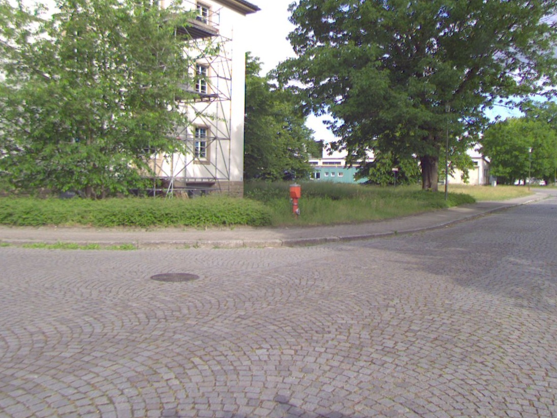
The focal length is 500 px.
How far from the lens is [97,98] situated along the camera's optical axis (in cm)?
1643

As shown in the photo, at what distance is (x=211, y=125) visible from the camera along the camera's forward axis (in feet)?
97.7

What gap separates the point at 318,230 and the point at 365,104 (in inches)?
404

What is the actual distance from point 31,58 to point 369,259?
13.4 m

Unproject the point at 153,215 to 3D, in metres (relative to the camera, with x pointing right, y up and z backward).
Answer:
(-3.37, -0.18, -13.51)

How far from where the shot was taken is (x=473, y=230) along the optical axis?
15.2m

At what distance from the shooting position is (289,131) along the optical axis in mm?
61809

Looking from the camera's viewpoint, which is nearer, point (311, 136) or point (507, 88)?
point (507, 88)

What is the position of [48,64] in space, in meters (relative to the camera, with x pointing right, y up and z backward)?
(-7.39, 4.44, -15.83)

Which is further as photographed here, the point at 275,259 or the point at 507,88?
the point at 507,88

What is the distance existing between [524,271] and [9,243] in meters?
10.6

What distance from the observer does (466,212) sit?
75.8ft

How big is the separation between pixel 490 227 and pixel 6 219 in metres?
14.3

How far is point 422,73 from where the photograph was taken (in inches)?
1135

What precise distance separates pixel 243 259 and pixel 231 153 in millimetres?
22581

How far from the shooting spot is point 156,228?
13.3 metres

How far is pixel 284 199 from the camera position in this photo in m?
17.5

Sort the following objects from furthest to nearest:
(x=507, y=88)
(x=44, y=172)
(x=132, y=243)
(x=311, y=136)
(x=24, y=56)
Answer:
(x=311, y=136) > (x=507, y=88) > (x=44, y=172) > (x=24, y=56) > (x=132, y=243)

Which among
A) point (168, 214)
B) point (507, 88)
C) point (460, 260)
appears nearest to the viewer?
point (460, 260)

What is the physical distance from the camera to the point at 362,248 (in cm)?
1128

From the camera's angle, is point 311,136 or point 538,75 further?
point 311,136

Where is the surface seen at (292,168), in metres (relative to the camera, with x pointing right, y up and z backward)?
(1.77, 4.97, -63.21)

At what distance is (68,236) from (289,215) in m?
6.53
